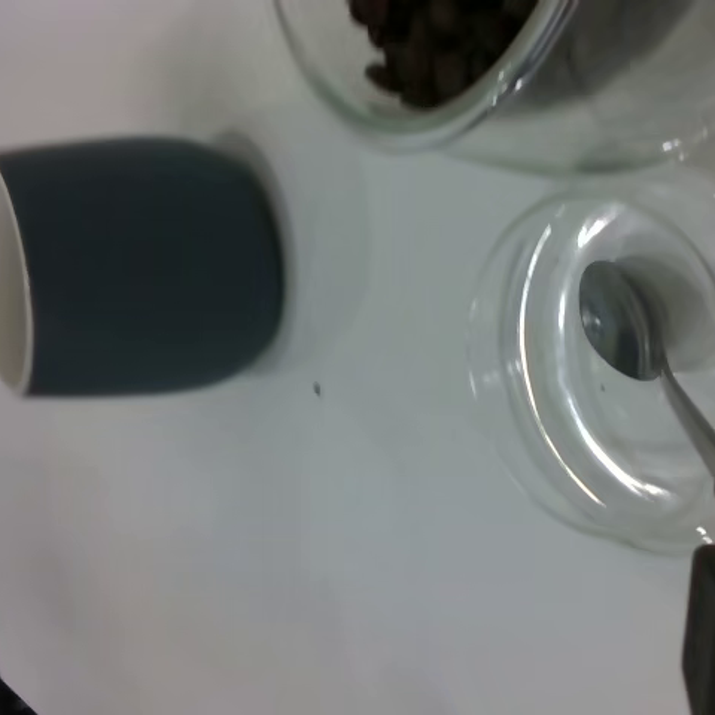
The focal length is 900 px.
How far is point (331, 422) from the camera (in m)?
0.316
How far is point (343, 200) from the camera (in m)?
0.291
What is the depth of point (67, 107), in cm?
47.8
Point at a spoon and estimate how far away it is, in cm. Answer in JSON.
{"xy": [620, 316], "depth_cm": 20.5}
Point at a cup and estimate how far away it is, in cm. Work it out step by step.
Location: (127, 274)
Endpoints: (114, 141), (137, 393)
Apparent size = √((137 - 114)² + (393 - 141)²) = 253 px
Actual size ≈ 8.5 cm
Distance from the camera = focal length · actual size / apparent size = 900 · 8.5 / 253 = 30.2 cm
